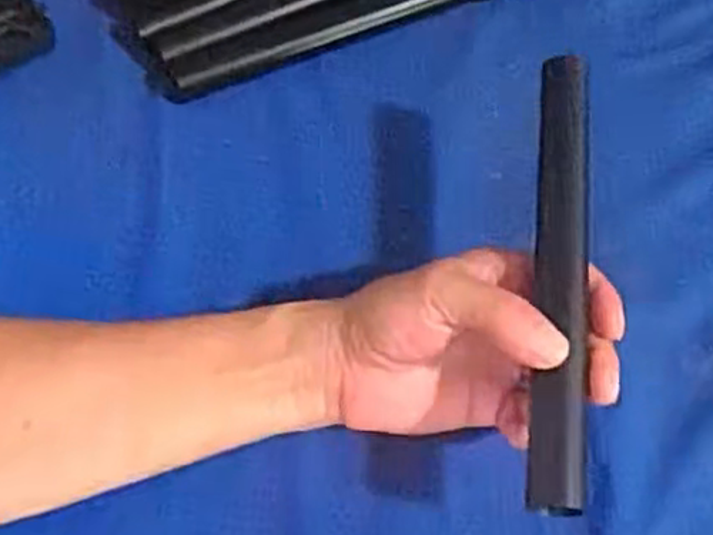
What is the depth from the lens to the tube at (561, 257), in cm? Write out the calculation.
Edge pixels: (558, 55), (555, 516)
Physical size parallel to the image plane ≈ 20.9 cm
Size in pixels = √((558 − 555)² + (516 − 55)²) = 461 px
Focal length ≈ 930 px
Distance from the camera = focal length × physical size ÷ size in pixels = 930 × 20.9 ÷ 461 = 42.2 cm
